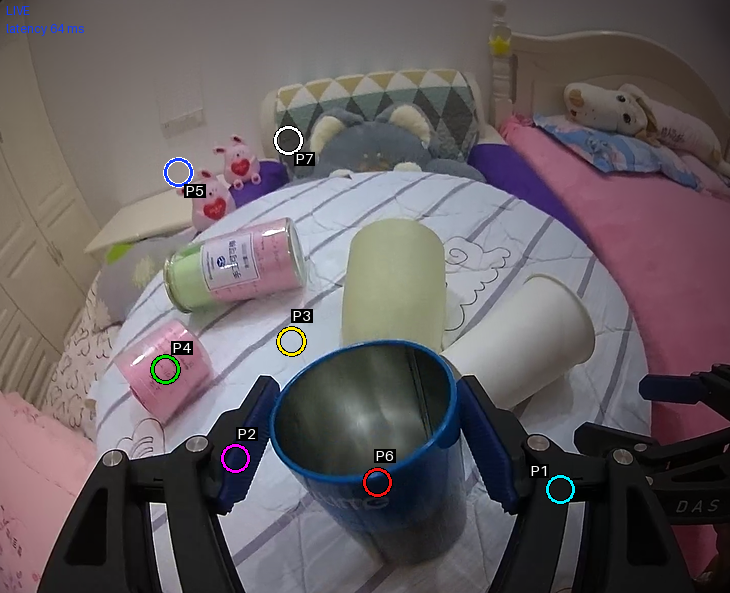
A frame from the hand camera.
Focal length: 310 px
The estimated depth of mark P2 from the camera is seven centimetres.
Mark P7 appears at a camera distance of ninety-three centimetres.
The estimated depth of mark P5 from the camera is one hundred twenty-two centimetres.
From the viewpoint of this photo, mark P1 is five centimetres away.
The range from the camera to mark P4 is nineteen centimetres.
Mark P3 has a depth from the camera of twenty-six centimetres.
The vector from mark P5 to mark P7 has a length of seventy-one centimetres.
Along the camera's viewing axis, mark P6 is eight centimetres out.
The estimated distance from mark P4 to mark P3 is eleven centimetres.
